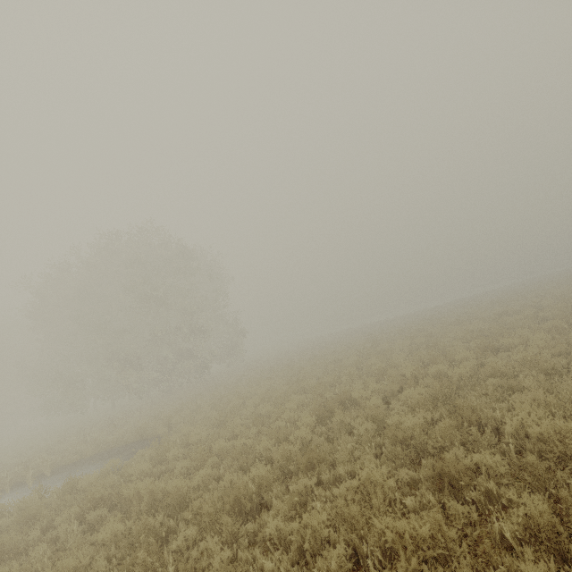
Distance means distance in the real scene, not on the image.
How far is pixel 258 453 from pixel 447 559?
5342 millimetres

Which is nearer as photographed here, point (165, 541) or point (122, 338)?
point (165, 541)

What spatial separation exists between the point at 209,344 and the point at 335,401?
29.2m

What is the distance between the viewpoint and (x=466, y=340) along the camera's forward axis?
1388 centimetres

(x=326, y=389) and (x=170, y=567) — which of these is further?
(x=326, y=389)

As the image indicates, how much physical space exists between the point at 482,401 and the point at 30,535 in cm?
1085

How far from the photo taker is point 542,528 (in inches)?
129

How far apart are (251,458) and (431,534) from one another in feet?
16.2

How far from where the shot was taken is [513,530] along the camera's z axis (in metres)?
3.38

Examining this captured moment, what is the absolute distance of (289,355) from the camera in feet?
110

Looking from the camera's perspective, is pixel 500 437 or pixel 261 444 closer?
pixel 500 437

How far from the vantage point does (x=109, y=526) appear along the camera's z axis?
537cm

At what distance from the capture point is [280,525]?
4570 mm

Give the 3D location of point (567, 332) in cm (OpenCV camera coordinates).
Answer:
(1041, 173, 1055)

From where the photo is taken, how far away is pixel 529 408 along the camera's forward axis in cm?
532

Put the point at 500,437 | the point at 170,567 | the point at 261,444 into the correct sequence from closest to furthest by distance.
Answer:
1. the point at 170,567
2. the point at 500,437
3. the point at 261,444

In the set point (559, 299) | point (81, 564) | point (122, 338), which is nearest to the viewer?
point (81, 564)

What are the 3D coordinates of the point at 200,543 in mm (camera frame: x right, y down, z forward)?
(-1329, 4015, 4453)

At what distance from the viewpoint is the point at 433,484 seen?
4.80 m

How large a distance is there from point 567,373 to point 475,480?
16.8 ft
